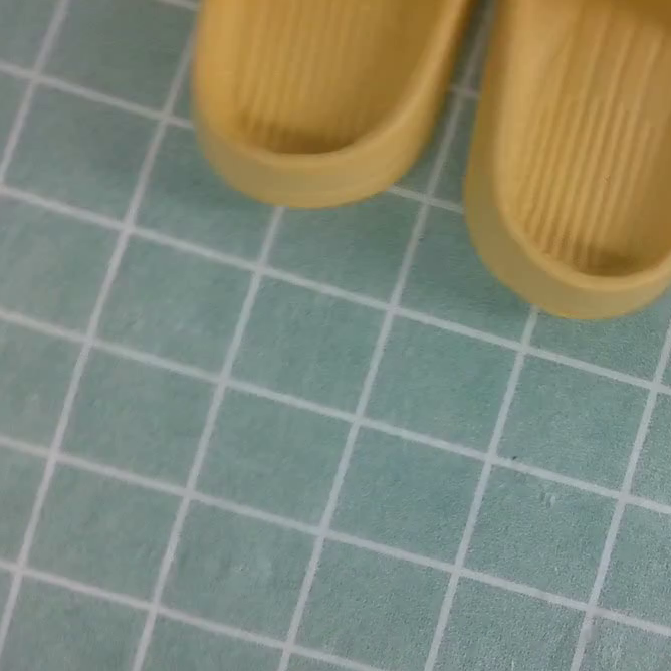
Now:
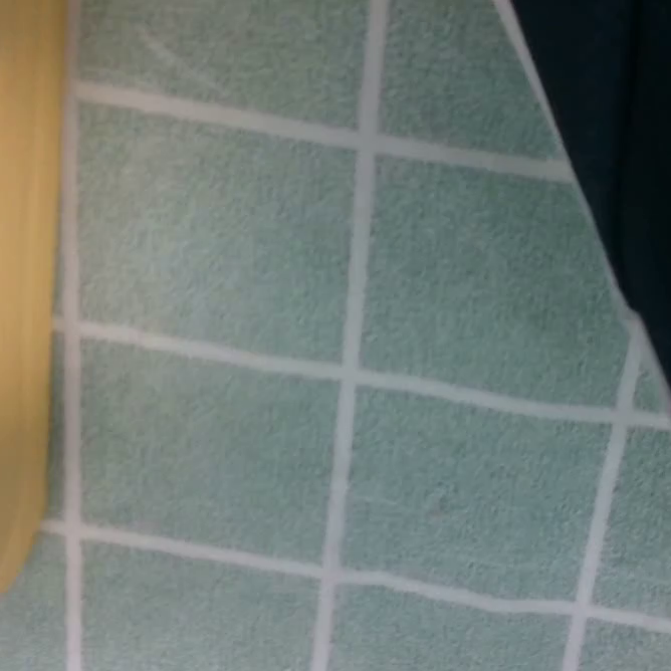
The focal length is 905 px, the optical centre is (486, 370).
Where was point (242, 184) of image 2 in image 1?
out of view
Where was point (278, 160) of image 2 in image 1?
out of view
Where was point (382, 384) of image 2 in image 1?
out of view
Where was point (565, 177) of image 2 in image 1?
out of view
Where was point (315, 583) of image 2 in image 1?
out of view
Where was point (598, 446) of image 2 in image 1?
out of view
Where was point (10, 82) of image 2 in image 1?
out of view
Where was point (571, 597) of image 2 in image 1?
out of view
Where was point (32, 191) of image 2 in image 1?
out of view
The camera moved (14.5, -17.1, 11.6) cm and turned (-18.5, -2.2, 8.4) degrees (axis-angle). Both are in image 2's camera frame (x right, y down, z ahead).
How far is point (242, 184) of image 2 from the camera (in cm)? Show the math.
In image 1: out of view, so can't triangulate
Depth by eye ≈ 14.5 cm
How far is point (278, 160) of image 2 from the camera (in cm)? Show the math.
In image 1: out of view, so can't triangulate
Depth by eye ≈ 14.3 cm
